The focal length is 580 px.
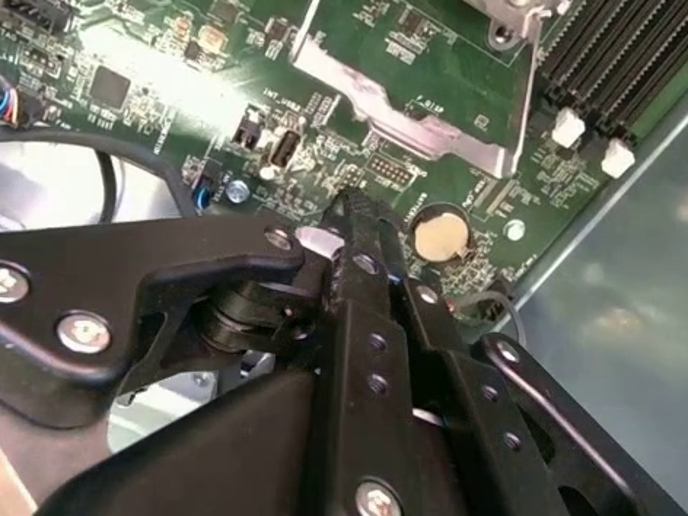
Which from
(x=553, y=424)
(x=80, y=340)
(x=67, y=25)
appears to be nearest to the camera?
(x=80, y=340)

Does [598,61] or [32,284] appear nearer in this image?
[32,284]

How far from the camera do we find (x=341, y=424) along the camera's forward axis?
71 millimetres

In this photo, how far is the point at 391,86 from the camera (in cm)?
18.6

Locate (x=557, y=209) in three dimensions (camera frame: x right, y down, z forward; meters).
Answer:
(0.077, -0.018, 0.211)

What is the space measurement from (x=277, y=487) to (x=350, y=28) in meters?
0.146

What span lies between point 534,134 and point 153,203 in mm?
140

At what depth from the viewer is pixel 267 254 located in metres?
0.110

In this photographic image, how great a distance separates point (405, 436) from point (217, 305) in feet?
0.154

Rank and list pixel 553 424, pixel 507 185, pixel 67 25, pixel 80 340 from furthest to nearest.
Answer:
pixel 507 185 → pixel 67 25 → pixel 553 424 → pixel 80 340

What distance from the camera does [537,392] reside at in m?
0.110

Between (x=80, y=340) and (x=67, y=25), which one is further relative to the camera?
(x=67, y=25)

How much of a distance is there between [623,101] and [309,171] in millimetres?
104

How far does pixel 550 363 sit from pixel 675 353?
46mm

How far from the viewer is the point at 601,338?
18.0 centimetres

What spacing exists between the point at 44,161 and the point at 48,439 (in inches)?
6.79

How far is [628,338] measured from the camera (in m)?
0.170

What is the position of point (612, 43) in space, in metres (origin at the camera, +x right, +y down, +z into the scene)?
(0.082, -0.065, 0.178)

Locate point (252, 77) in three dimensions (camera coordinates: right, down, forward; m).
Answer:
(-0.029, -0.057, 0.183)

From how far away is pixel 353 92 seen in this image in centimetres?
18.2

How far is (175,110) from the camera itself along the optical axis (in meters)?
0.187

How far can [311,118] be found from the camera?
19.0 centimetres

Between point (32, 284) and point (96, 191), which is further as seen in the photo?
point (96, 191)
